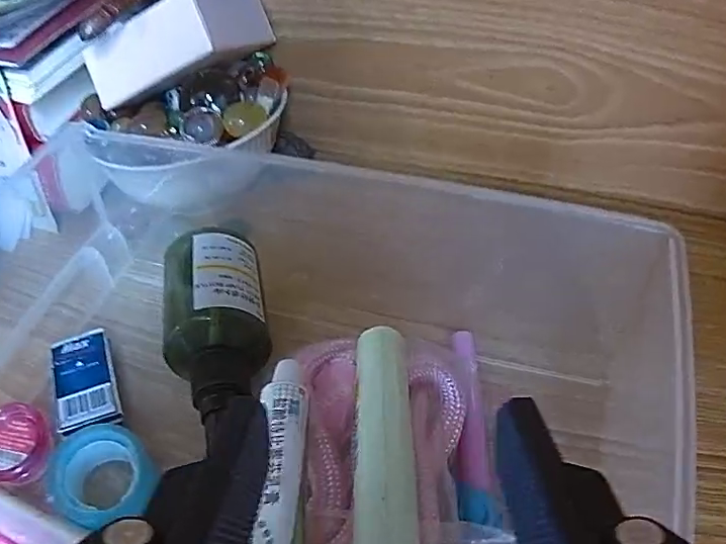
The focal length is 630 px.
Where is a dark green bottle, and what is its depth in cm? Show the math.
Location: (217, 342)
Edges: (163, 331), (264, 314)
Apparent span = √((264 − 163)² + (331 − 314)²) = 102 px
Real span ≈ 3.8 cm
Depth = focal length × real span ÷ apparent span = 630 × 3.8 ÷ 102 = 23.5 cm
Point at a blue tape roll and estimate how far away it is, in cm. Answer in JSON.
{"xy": [99, 478], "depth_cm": 19.9}
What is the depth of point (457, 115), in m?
0.328
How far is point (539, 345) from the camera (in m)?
0.253
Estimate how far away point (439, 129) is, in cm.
33.6
